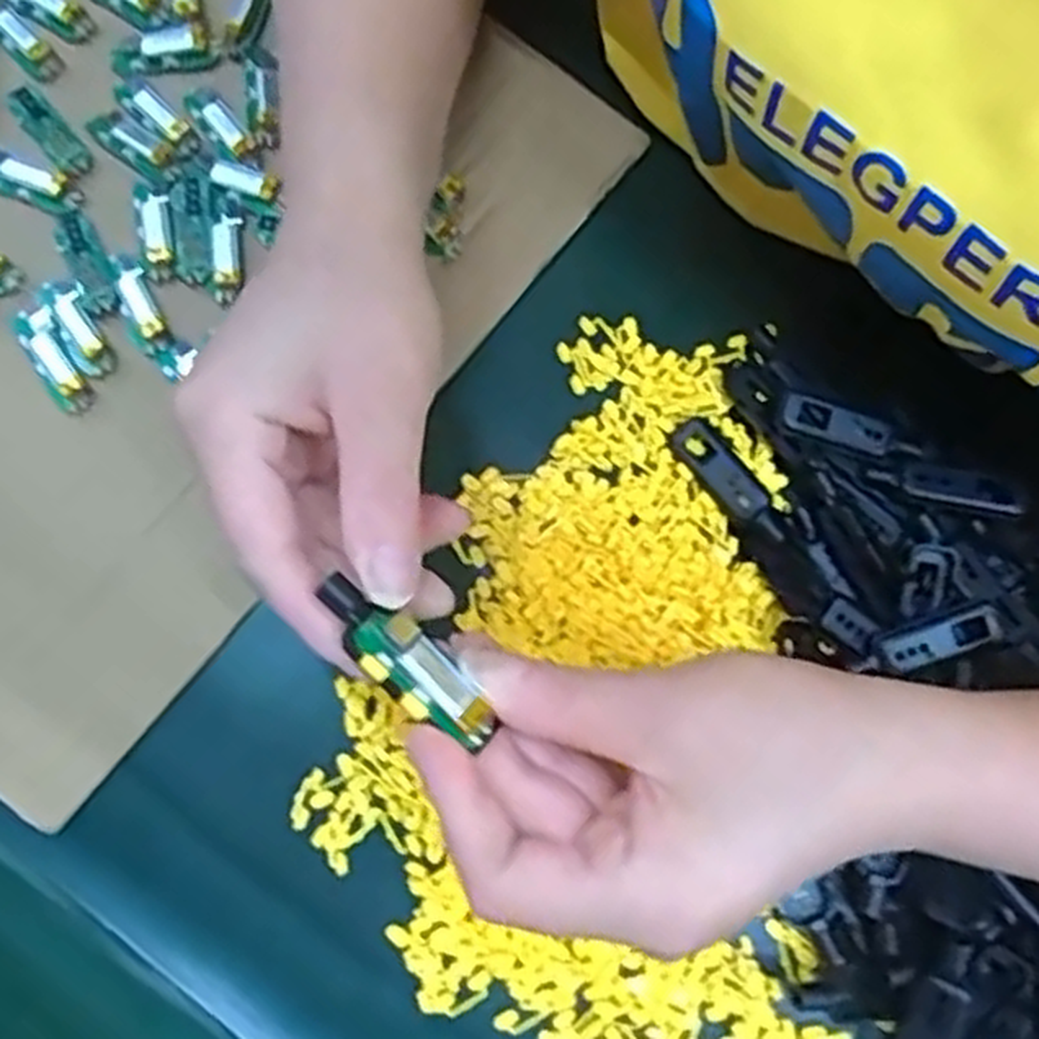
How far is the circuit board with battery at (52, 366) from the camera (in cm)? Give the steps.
Endpoints: (25, 310), (81, 412)
Actual size ≈ 4.3 cm
Apparent size = sqrt((81 - 25)^2 + (412 - 310)^2) = 116 px
Focal length ≈ 1000 px
Distance from the camera = focal length * actual size / apparent size = 1000 * 4.3 / 116 = 37.1 cm
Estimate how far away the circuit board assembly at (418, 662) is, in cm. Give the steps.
Endpoints: (321, 583), (489, 741)
Actual size ≈ 5.9 cm
Apparent size = sqrt((489 - 321)^2 + (741 - 583)^2) = 231 px
Distance from the camera = focal length * actual size / apparent size = 1000 * 5.9 / 231 = 25.5 cm
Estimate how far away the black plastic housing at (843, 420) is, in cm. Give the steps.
Endpoints: (781, 406), (894, 444)
Actual size ≈ 4.5 cm
Apparent size = sqrt((894 - 781)^2 + (444 - 406)^2) = 119 px
Distance from the camera = focal length * actual size / apparent size = 1000 * 4.5 / 119 = 37.8 cm
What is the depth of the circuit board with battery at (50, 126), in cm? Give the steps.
Endpoints: (13, 90), (86, 173)
Actual size ≈ 4.3 cm
Apparent size = sqrt((86 - 13)^2 + (173 - 90)^2) = 111 px
Distance from the camera = focal length * actual size / apparent size = 1000 * 4.3 / 111 = 38.7 cm
